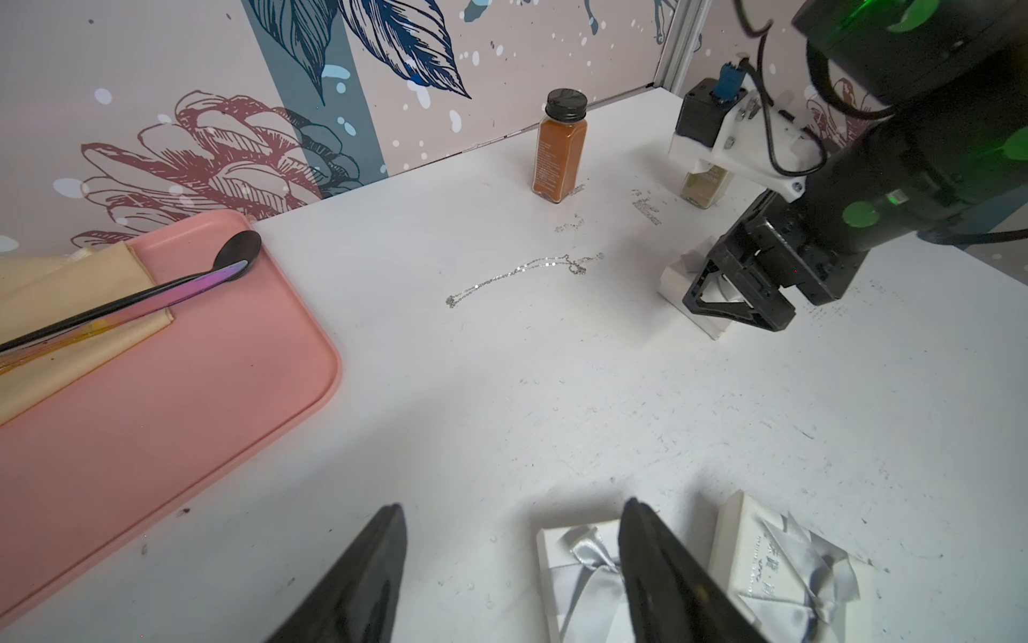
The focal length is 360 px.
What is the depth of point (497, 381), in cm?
30.1
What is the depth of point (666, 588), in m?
0.070
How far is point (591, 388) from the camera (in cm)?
30.2
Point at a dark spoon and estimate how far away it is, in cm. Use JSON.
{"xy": [166, 290], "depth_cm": 32.1}
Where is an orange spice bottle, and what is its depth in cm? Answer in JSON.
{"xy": [558, 150], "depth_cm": 39.4}
